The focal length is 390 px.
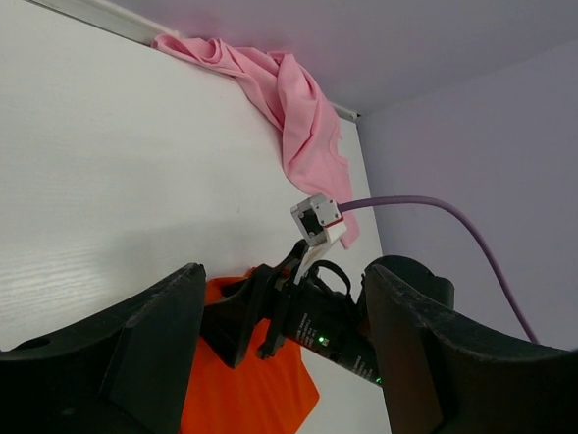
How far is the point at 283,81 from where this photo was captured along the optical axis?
55.8 cm

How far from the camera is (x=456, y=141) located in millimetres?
825

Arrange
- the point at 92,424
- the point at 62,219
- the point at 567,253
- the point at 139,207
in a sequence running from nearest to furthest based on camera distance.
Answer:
1. the point at 92,424
2. the point at 62,219
3. the point at 139,207
4. the point at 567,253

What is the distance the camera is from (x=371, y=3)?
490 millimetres

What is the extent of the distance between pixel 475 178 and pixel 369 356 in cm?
62.0

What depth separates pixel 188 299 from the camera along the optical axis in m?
0.126

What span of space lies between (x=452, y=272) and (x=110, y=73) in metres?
0.754

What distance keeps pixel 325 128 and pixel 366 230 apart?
26.9 cm

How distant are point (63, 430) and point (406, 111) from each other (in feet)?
3.023

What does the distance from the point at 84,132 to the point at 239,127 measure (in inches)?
8.92

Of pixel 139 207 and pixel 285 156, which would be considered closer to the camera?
pixel 139 207

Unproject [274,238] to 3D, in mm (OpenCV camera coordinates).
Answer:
(-21, 31, 556)

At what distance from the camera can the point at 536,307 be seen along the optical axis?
2.451ft

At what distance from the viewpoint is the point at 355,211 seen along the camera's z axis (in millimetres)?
800

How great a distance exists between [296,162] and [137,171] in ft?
0.905

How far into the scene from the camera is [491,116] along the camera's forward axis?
2.572 feet

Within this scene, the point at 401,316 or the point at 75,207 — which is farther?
the point at 75,207

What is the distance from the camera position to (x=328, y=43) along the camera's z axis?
57.9 cm

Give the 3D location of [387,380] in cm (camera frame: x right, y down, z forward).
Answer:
(2.9, 4.8, 11.0)

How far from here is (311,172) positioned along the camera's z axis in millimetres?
656

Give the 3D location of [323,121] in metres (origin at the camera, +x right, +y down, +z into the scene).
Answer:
(0.057, -0.157, 0.632)

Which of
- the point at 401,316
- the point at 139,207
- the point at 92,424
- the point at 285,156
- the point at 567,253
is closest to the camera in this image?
the point at 92,424

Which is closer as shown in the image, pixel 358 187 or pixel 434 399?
pixel 434 399
